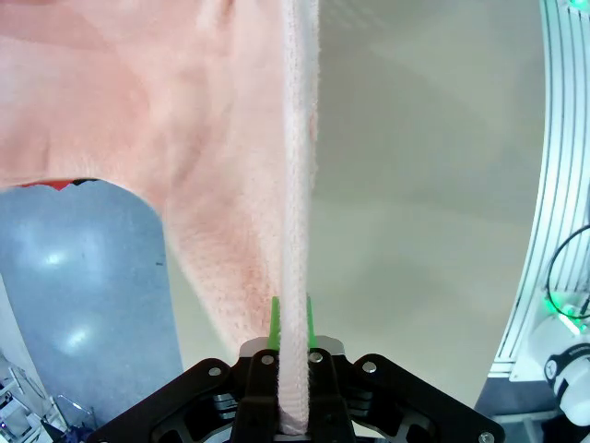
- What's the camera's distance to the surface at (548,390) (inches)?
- Roughly 58.3 inches from the viewpoint.
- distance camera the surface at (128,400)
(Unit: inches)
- It's roughly 83.5 inches from the lens.
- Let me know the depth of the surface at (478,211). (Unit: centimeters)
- That's 42.7 centimeters.
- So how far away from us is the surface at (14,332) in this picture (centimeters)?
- It's roughly 238.3 centimeters from the lens.
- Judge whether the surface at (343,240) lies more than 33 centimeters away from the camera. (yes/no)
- Yes.
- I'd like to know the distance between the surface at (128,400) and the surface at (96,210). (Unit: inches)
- approx 59.0 inches
